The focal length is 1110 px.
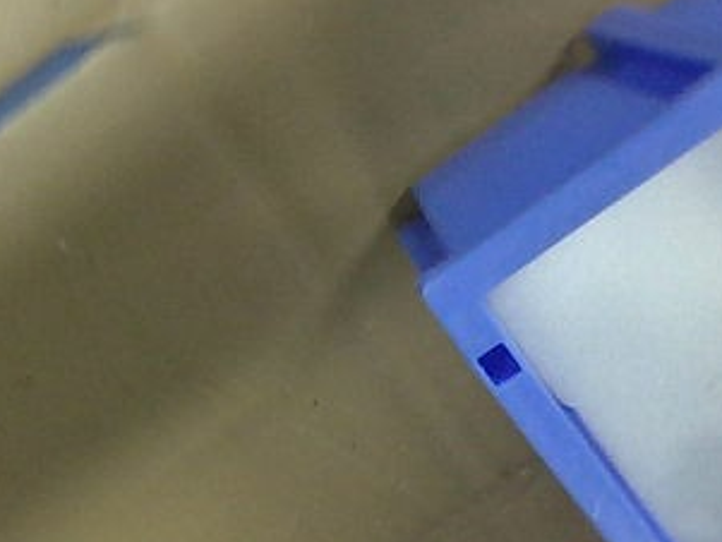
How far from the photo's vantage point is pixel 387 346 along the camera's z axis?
0.38 metres

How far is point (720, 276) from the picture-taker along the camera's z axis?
1.247ft

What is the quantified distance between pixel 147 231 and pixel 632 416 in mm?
176

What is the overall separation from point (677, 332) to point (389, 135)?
117 millimetres

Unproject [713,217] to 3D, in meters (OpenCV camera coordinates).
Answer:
(0.115, -0.018, 0.375)

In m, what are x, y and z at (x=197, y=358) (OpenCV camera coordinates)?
(-0.056, 0.030, 0.374)

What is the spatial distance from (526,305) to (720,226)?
2.69 inches

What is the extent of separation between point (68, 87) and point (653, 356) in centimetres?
21.3

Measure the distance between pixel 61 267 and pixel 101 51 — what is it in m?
0.07

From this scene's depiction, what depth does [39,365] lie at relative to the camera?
368 mm

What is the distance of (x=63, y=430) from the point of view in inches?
14.73

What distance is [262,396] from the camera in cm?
38.1

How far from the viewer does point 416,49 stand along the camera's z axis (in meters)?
0.36

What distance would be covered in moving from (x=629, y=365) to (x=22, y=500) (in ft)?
0.70

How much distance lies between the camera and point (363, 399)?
0.39 m

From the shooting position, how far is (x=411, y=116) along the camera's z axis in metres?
0.37

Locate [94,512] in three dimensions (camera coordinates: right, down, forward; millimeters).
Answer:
(-93, 85, 383)

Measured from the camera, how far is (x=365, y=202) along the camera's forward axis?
1.214ft
